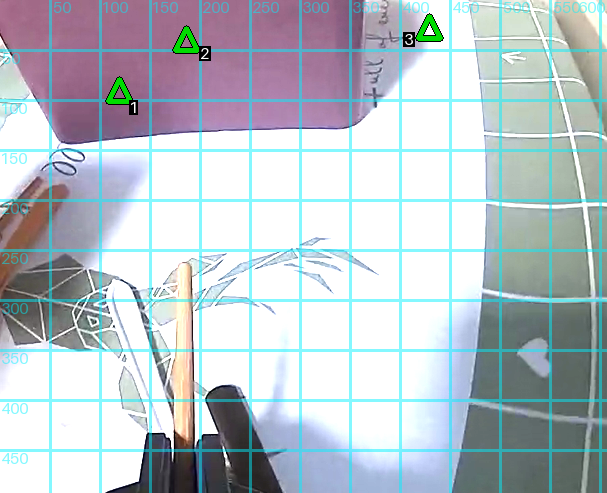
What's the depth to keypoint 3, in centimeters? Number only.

30.9

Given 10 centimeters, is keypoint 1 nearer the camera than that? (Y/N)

N

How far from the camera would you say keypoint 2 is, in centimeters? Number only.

20.8

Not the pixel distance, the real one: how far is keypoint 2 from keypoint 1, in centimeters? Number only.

5.0

